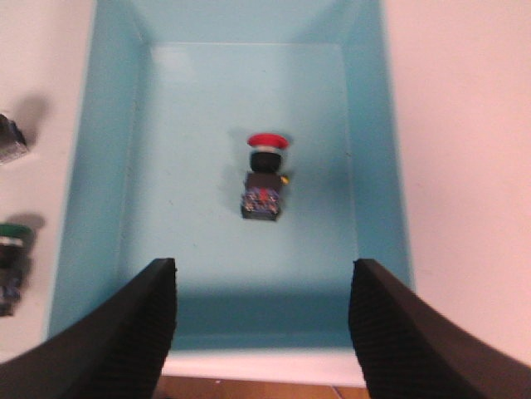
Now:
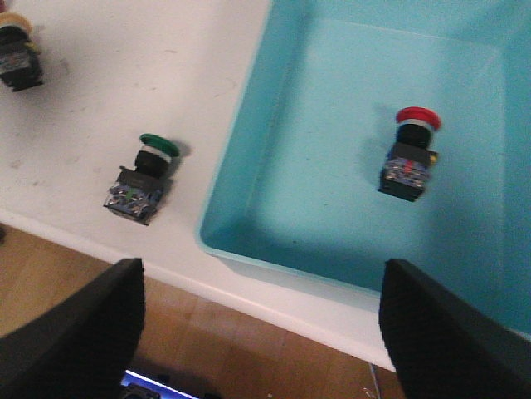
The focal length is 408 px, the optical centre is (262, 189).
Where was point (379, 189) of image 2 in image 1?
[243, 216]
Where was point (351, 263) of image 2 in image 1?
[227, 298]
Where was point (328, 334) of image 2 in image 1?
[217, 372]
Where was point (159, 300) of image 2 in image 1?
hidden
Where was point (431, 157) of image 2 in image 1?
[282, 179]
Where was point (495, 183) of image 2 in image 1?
[347, 187]
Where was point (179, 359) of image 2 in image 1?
hidden
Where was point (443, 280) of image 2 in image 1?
[312, 292]
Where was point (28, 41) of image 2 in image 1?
out of view
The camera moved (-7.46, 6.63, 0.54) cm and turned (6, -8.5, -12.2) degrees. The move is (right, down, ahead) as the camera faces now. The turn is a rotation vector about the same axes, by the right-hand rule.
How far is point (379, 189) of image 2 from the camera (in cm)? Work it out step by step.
Same point in image 1: (243, 216)
Lens distortion: small
Without the rotation = (243, 216) rotated by (-6, 8.5, 12.2) degrees = (293, 261)
Parallax in x = 293 - 379 = -86 px
Pixels from centre = 293 - 262 = 31 px
Depth = (focal length * move right - pixels from centre * move ahead) / parallax = (408 * (-7.46) - 31 * 0.54) / (-86) = (-3043.68 - 16.74) / (-86) = -3060.42 / (-86) = 35.6 cm
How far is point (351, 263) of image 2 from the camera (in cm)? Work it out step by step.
Same point in image 1: (227, 298)
Lens distortion: small
Without the rotation = (227, 298) rotated by (-6, 8.5, 12.2) degrees = (260, 340)
Parallax in x = 260 - 351 = -91 px
Pixels from centre = 260 - 262 = -2 px
Depth = (focal length * move right - pixels from centre * move ahead) / parallax = (408 * (-7.46) - (-2) * 0.54) / (-91) = (-3043.68 - (-1.08)) / (-91) = -3042.6 / (-91) = 33.4 cm
